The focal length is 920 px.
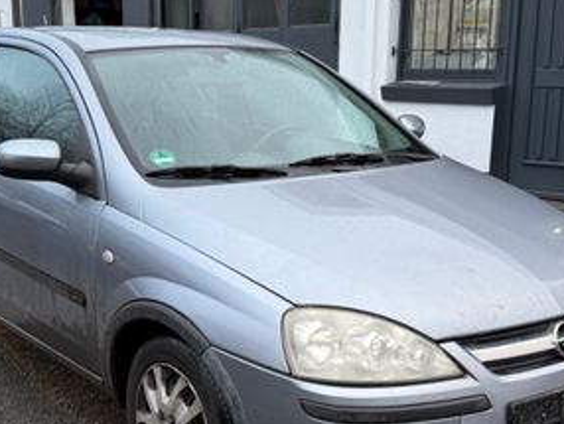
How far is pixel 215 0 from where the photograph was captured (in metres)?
11.8

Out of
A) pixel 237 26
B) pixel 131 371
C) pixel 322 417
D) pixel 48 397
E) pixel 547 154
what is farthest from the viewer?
pixel 237 26

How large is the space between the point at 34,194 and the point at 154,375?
3.38ft

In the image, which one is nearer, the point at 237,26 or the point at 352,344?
the point at 352,344

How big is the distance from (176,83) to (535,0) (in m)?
5.03

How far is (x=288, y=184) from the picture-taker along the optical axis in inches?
131

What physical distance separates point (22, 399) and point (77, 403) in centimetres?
27

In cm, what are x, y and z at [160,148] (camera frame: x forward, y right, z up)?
(339, -45, 23)

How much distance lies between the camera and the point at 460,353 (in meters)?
2.55

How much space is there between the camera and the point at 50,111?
3.75 m

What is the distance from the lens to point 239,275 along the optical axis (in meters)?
2.72

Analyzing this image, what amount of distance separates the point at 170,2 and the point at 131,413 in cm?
1022

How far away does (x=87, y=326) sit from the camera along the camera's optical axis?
3.33 m

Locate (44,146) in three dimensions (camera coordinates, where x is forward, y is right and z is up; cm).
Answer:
(334, -87, 24)

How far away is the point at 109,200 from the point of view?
3.24 meters

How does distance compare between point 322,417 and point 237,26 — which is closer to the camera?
point 322,417

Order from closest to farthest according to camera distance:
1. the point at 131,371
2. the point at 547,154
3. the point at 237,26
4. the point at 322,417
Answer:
the point at 322,417, the point at 131,371, the point at 547,154, the point at 237,26

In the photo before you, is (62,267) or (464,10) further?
(464,10)

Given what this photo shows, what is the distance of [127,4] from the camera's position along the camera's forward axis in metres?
13.4

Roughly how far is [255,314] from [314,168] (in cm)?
107

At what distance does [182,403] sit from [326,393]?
0.63 m

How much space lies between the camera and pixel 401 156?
12.8ft

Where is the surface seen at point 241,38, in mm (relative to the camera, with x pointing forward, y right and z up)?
(4487, -198, 835)
